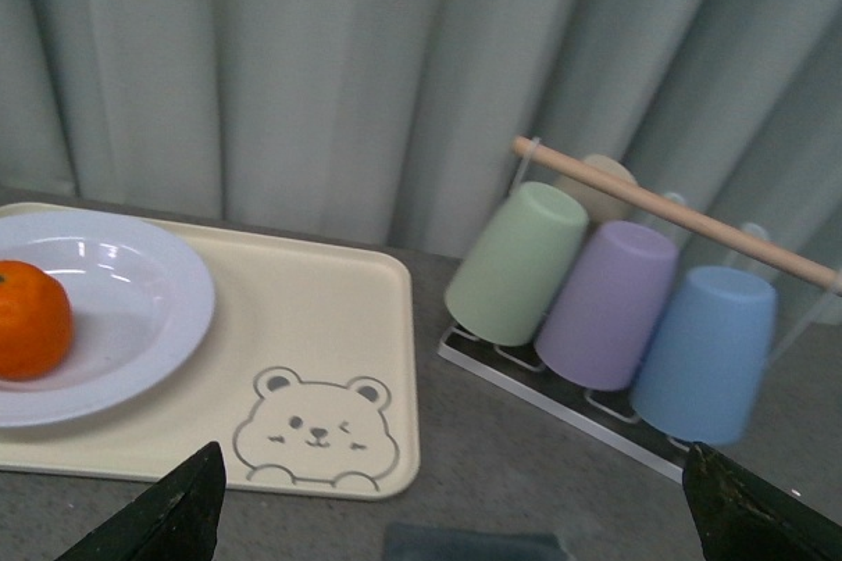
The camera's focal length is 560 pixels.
Please report the distance between the lens and the plate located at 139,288.
Answer:
About 46.9cm.
What lateral correction lines the TCP up with the orange?
Answer:
24.6cm left.
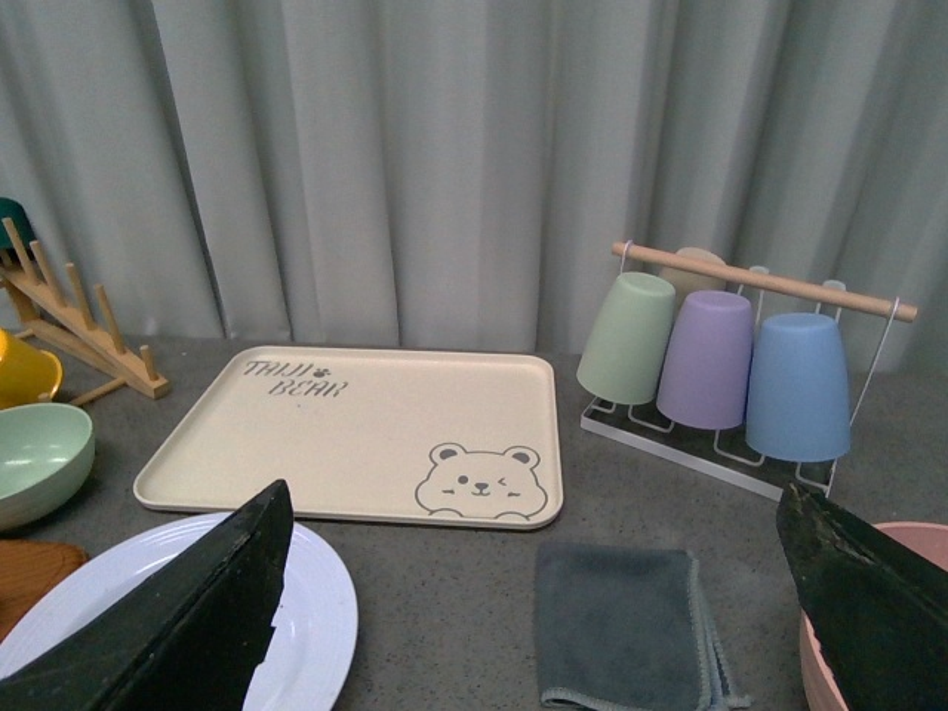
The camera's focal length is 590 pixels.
Please report the distance between the lens and the plate located at 304,670.
Answer:
About 35.8cm.
What lateral correction lines the TCP up with the plate located at 304,670?
Answer:
11.3cm left.
